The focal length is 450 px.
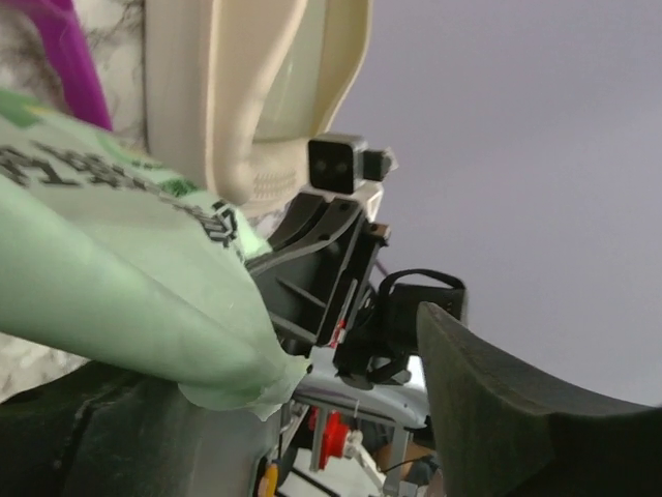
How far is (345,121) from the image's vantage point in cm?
78.5

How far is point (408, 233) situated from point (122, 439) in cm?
74.9

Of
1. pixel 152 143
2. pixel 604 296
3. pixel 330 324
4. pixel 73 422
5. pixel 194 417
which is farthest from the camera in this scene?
pixel 604 296

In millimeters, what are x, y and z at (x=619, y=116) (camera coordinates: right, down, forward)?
(435, -199, 663)

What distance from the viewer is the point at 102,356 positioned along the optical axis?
3.16 inches

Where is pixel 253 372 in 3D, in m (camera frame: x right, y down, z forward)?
(-0.020, 0.032, 0.114)

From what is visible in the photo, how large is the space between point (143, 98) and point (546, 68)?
0.588 meters

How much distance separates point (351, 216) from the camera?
297 mm

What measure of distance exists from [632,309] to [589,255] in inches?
4.47

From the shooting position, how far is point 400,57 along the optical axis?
73.6 cm

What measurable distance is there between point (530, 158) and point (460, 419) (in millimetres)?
712

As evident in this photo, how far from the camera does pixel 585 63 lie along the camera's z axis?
2.175 feet

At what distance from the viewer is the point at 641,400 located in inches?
29.46

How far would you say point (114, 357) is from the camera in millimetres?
81

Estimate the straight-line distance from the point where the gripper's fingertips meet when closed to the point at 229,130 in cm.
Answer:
26.9

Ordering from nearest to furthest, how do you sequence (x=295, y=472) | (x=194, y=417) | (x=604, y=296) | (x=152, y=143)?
(x=194, y=417) → (x=152, y=143) → (x=604, y=296) → (x=295, y=472)

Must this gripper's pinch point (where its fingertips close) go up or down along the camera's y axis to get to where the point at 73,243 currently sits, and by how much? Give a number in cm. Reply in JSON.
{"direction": "up", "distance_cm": 2.1}

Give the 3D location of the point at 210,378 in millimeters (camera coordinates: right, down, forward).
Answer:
(-27, 30, 102)

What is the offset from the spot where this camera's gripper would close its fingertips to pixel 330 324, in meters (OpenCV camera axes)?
(0.004, 0.028, 0.136)

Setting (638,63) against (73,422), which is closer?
(73,422)

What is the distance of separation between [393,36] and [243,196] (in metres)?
0.468

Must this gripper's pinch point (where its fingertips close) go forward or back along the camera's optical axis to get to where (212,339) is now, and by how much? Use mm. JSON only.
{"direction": "back", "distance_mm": 52}

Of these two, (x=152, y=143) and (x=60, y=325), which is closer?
(x=60, y=325)

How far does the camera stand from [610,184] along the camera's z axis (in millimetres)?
687

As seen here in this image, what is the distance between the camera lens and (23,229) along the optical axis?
6.2 cm

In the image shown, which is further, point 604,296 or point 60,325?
point 604,296

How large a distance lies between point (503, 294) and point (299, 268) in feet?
1.990
